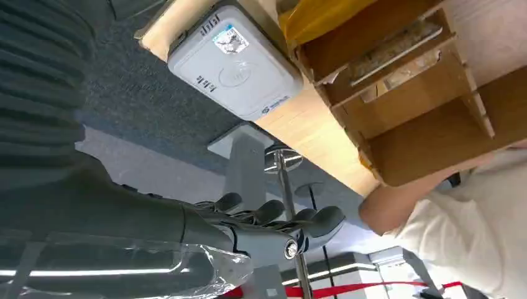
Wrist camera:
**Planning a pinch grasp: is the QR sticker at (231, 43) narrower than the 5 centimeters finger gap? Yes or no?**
Yes.

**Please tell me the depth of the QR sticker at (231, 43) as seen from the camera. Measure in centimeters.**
Roughly 23.3 centimeters.

